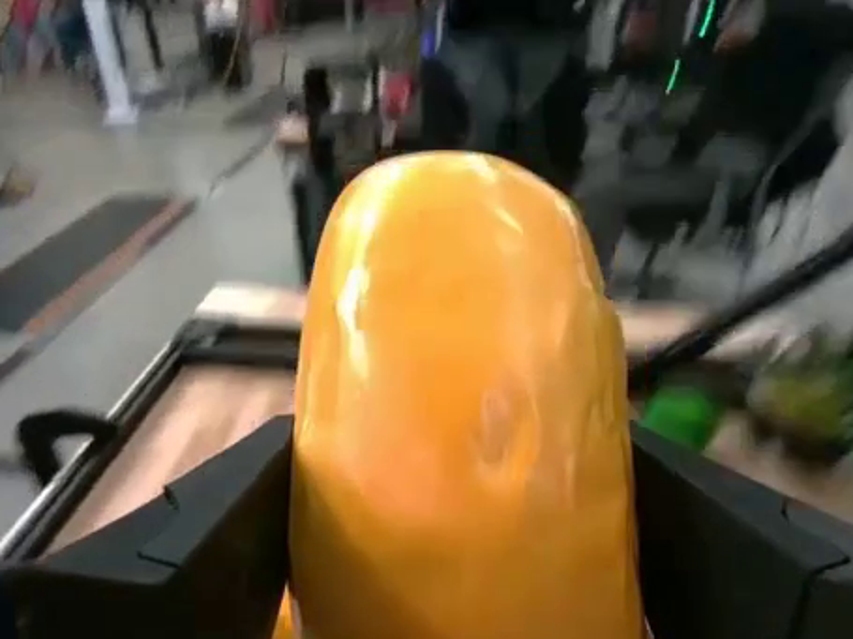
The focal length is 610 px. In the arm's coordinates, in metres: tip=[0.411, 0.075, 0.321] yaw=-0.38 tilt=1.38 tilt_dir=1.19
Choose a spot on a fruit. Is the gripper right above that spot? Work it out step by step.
Fruit: at (460, 413)
Spot straight below the gripper: (464, 448)
Offset right in the image ≈ -0.003 m
Offset up in the image ≈ -0.019 m (as if seen from straight overhead; perspective puts the point's pixel above the landing spot)
Image right, in the arm's axes = (cos(yaw), sin(yaw)) = (cos(-0.38), sin(-0.38)) = (0.929, -0.371)
Image up, in the arm's axes = (-sin(yaw), cos(yaw)) = (0.371, 0.929)
Move = offset right * image right + offset up * image up = -0.003 * (0.929, -0.371) + (-0.019) * (0.371, 0.929) = (-0.010, -0.017) m
Goal = tip + move = (0.411, 0.075) + (-0.010, -0.017) = (0.401, 0.058) m
Length of the move = sqrt((-0.010)^2 + (-0.017)^2) = 0.01972 m
Lined up (within 0.02 m)? 0.01972 < 0.02, so yes
